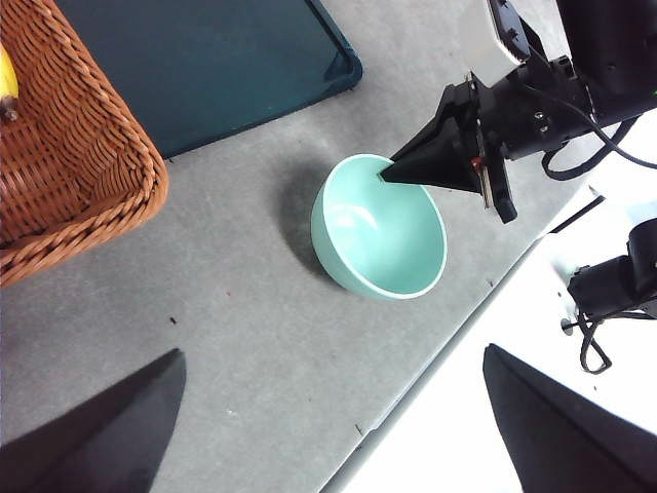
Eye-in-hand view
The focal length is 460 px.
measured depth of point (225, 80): 16in
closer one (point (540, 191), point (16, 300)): Point (16, 300)
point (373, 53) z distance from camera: 21in
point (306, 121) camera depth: 17in
